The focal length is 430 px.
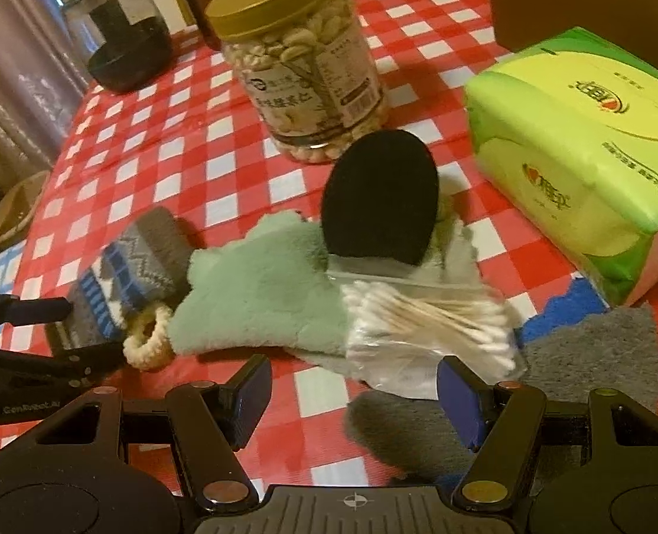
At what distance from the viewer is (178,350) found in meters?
0.250

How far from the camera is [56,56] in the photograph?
129.4 cm

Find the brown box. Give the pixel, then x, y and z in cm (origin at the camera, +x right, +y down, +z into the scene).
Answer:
(651, 5), at (18.6, -15.4, 17.2)

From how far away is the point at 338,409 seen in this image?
0.224 metres

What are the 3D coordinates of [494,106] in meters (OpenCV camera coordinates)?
(0.083, -0.081, 0.202)

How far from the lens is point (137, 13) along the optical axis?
48.5cm

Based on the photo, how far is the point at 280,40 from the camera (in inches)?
9.96

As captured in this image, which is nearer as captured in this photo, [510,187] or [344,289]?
[344,289]

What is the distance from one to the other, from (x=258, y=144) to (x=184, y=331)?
195mm

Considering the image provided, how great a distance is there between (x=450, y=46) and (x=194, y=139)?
263 millimetres

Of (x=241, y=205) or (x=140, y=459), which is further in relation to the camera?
(x=241, y=205)

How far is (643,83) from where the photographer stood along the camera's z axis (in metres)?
0.165

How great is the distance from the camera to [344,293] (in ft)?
0.683

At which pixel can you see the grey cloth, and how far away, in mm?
[580, 370], 158 mm

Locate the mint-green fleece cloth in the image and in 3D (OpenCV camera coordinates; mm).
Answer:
(261, 298), at (-35, 17, 228)

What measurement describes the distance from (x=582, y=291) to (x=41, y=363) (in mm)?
282

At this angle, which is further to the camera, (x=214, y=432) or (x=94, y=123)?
(x=94, y=123)

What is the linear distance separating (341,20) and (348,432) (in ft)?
0.816

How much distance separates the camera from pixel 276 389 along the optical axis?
9.49 inches

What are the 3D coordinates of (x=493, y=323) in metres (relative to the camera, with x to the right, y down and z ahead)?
(0.073, 0.025, 0.186)
